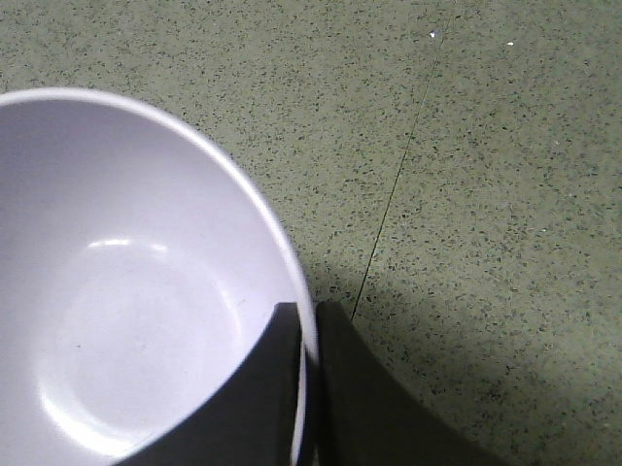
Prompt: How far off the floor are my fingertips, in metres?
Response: 0.164 m.

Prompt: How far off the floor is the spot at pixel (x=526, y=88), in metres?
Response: 0.000 m.

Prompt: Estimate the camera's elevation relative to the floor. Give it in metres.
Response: 0.284 m.

